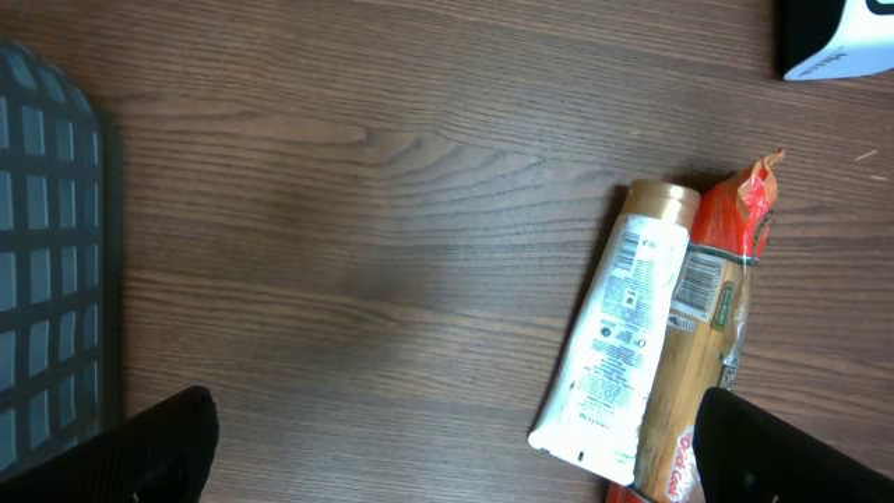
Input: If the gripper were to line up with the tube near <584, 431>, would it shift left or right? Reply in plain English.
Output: right
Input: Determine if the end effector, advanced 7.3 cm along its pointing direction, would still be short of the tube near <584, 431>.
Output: yes
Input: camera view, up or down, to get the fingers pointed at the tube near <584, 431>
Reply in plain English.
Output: Down, in the camera frame.
